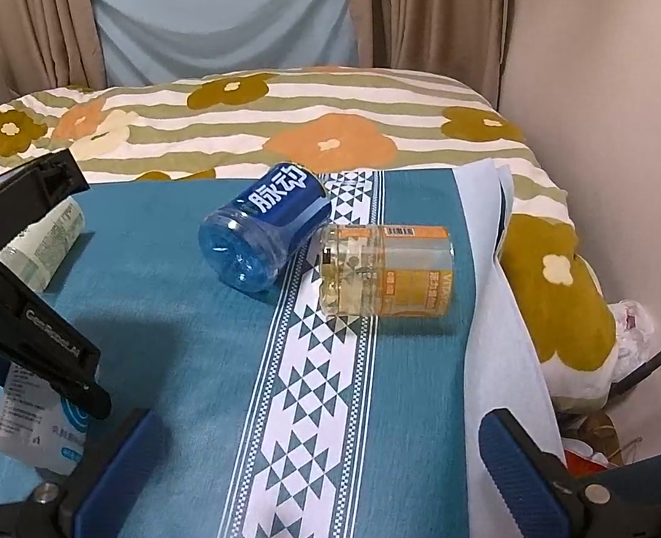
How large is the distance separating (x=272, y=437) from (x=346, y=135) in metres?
0.644

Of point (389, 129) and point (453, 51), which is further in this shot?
point (453, 51)

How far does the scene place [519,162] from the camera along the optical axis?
0.582m

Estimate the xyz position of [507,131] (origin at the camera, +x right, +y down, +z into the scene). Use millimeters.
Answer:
(376, -298, 707)

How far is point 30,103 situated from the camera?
0.914 m

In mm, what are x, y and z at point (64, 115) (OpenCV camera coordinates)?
(-856, -527, 936)

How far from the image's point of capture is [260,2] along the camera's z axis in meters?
1.020

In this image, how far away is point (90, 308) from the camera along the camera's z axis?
23.6cm

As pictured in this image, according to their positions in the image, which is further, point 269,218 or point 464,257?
point 464,257

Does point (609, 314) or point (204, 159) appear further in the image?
point (204, 159)

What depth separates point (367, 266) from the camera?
0.642 ft

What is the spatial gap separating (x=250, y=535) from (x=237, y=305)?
0.139 meters

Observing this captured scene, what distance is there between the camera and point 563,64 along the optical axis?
65.9 cm

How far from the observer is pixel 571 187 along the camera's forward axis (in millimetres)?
713

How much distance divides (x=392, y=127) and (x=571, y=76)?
1.470ft

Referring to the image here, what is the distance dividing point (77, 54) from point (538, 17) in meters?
1.463

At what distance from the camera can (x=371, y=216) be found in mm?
295

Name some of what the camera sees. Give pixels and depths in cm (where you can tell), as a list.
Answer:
- blue cup (265,231): 21.2 cm
- yellow-labelled clear cup (388,271)
- teal tablecloth (195,378): 20.0 cm
- flowered cover (256,127): 75.3 cm
